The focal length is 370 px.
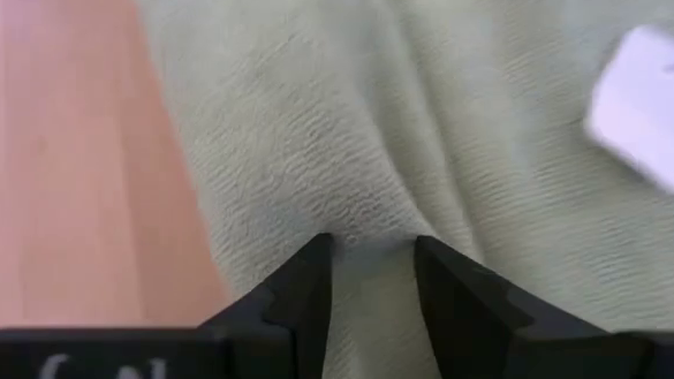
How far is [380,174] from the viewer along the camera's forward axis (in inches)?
4.36

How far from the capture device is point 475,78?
133 mm

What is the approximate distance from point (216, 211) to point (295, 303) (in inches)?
2.51

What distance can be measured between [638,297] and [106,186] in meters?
0.19

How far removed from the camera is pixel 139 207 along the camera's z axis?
0.14 m

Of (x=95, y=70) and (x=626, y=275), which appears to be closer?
(x=626, y=275)

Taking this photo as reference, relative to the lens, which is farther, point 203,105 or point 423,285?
point 203,105

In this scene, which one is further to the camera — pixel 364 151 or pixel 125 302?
pixel 125 302

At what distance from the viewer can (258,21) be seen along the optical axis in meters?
0.12

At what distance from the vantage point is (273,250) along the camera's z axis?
11.6 cm

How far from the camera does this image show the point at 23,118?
0.513 feet

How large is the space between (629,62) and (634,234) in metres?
0.06

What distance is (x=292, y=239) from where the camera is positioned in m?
0.12

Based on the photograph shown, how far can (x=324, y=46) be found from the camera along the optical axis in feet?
0.39

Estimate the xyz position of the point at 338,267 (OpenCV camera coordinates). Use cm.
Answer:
(0.0, 2.4, 11.5)

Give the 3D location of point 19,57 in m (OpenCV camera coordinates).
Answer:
(-0.136, -0.057, 0.161)

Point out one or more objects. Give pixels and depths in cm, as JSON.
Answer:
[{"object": "green towel", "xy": [371, 236], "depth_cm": 11.2}]

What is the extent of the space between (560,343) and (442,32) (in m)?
0.12
